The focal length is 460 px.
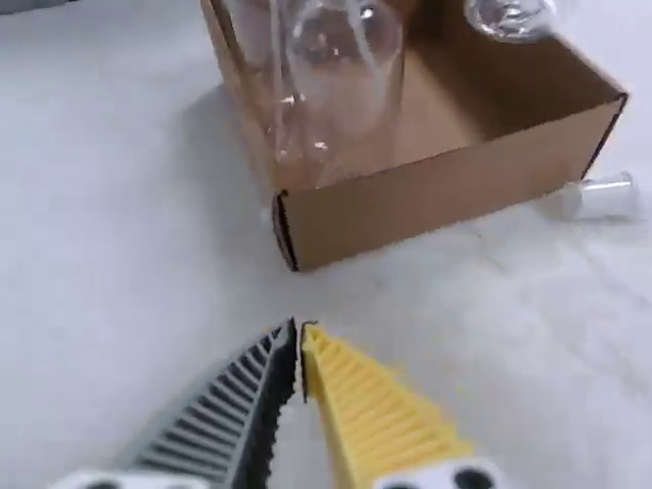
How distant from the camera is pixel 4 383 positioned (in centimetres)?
18.7

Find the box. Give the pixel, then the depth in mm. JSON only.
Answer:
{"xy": [438, 195], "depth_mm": 205}

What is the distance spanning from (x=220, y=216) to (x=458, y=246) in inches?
4.64

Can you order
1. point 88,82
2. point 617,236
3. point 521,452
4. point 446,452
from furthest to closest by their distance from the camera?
point 88,82
point 617,236
point 521,452
point 446,452

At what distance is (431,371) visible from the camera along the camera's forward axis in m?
0.182

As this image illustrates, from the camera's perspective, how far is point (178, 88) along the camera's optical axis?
11.63 inches

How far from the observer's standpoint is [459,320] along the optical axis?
0.636 ft

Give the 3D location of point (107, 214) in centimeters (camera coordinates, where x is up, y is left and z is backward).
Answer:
(1.6, 11.3, -23.7)

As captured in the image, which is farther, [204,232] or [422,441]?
[204,232]

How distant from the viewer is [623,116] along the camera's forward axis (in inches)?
10.38

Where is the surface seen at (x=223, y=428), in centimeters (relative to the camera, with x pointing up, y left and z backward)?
(-3.5, 2.0, -8.9)

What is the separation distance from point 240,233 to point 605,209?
0.584ft

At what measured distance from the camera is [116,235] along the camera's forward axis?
0.228 m

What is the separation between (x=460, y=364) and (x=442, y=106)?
0.521 feet

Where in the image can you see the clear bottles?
[336, 61]

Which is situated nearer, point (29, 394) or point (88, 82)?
point (29, 394)

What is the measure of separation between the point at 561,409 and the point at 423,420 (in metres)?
0.108

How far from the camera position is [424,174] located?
7.54 inches

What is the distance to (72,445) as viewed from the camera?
0.564 feet
